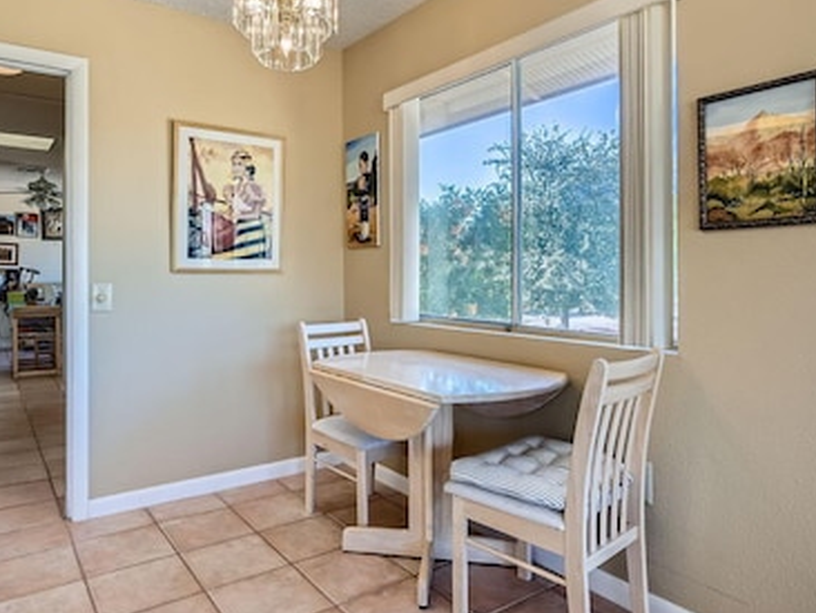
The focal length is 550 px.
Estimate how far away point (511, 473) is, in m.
1.759
